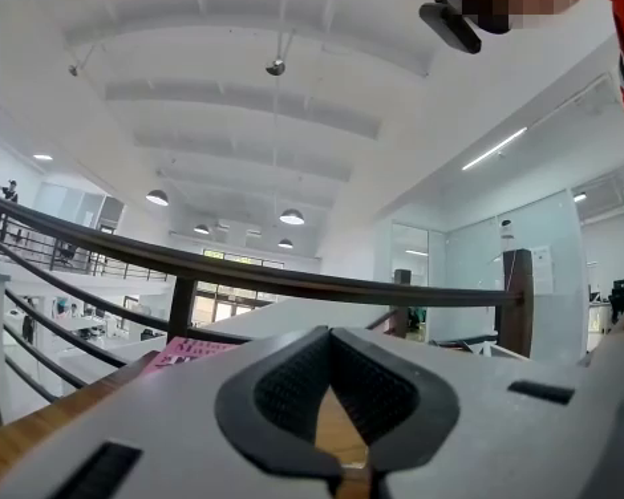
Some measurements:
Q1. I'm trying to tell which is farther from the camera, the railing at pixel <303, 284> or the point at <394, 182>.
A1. The point at <394, 182>.

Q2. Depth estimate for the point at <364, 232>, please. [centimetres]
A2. 388 centimetres.

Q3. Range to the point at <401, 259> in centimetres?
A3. 380 centimetres.

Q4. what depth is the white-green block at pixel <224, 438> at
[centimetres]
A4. This photo doesn't show any white-green block.

